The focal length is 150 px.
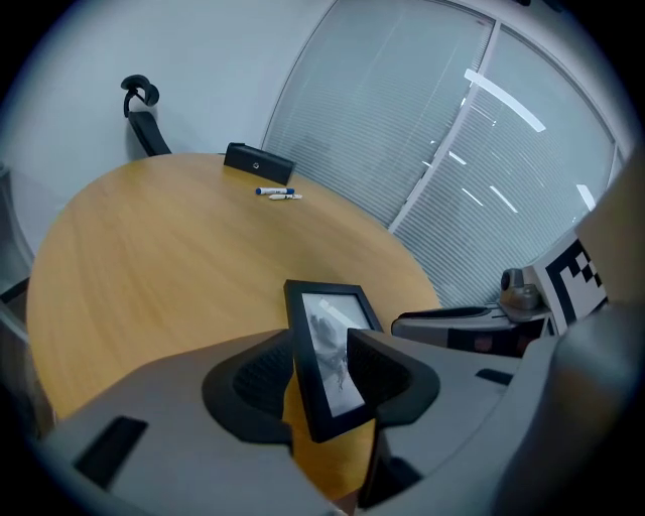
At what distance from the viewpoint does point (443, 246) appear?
72.0 cm

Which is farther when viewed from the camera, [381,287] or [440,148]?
[440,148]

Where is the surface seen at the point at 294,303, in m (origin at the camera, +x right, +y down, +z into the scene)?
(-0.030, 0.049, 0.156)

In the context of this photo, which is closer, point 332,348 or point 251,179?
point 332,348

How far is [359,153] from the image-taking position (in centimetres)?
76.6

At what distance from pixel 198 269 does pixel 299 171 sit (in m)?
1.030

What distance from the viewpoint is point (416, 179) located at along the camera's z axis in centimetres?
68.3

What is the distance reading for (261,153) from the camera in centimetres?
49.1

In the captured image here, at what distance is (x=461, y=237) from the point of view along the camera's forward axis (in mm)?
660

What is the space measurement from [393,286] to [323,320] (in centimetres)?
20.3

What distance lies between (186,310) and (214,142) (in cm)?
147.0

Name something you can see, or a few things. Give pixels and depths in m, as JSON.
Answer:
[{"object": "marker", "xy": [276, 190], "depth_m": 0.394}, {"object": "black box", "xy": [259, 162], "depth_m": 0.458}]

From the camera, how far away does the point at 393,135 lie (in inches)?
25.50

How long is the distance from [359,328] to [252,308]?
121 millimetres

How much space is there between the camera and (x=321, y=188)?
2.506 feet

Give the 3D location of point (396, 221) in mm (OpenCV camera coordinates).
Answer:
(417, -205, 801)

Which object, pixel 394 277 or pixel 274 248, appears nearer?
pixel 274 248

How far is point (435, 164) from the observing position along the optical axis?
0.605 meters
